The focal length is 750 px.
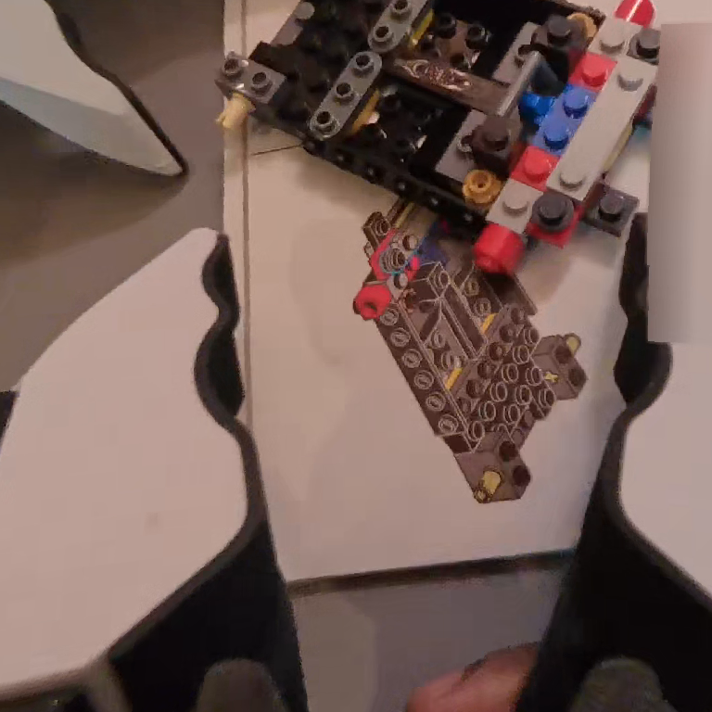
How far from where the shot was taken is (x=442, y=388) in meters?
0.149

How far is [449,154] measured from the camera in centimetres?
15.3

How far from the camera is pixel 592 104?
5.59 inches

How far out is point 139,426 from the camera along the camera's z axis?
88 millimetres

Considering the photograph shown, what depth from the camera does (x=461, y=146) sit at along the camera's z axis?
152mm

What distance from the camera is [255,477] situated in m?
0.081
